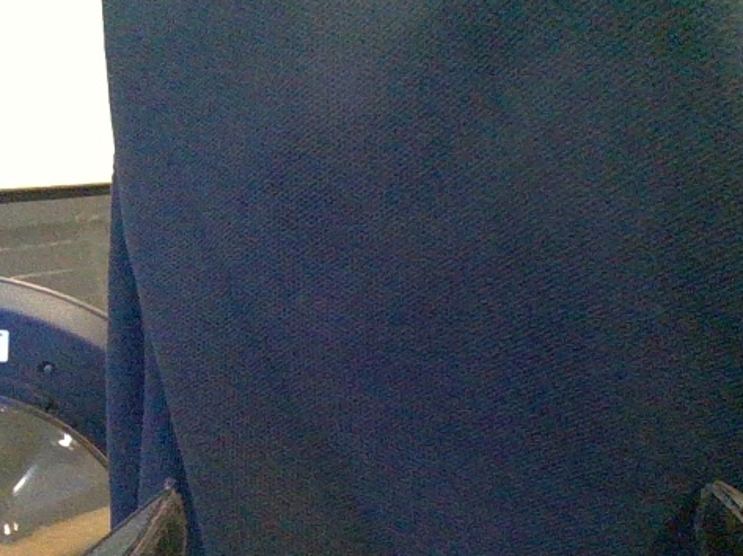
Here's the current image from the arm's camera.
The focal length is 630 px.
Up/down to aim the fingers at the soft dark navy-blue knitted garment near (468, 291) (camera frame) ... Up
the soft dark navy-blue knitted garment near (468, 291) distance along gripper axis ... 23 millimetres
